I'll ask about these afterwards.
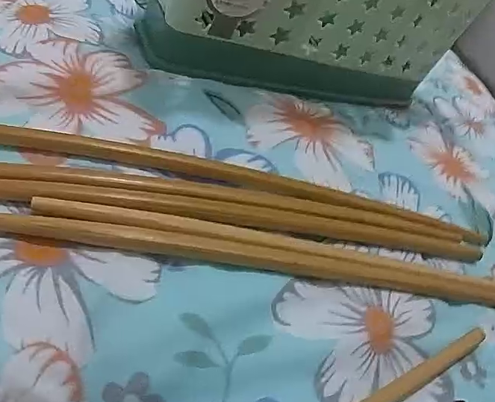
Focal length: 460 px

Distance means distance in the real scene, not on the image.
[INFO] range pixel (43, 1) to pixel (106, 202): 13.3cm
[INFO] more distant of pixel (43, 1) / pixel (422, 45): pixel (422, 45)
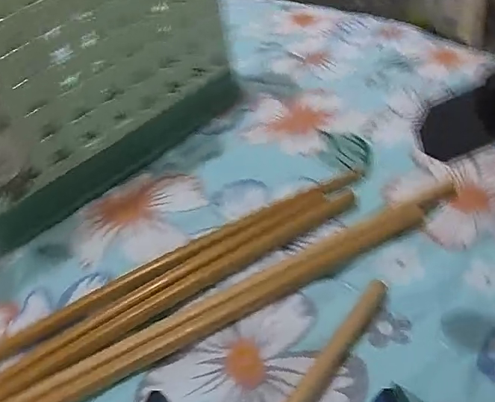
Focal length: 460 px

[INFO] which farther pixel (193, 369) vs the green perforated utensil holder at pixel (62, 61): the green perforated utensil holder at pixel (62, 61)
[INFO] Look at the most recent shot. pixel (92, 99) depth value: 21.9cm
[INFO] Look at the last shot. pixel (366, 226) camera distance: 17.8cm
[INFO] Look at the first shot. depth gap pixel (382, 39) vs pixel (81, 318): 11.9cm
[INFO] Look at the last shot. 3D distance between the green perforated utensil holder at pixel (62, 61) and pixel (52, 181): 6.3cm
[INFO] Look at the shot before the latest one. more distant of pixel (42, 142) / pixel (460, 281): pixel (460, 281)
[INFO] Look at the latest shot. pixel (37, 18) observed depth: 18.0cm
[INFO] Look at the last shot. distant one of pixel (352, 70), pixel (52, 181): pixel (352, 70)
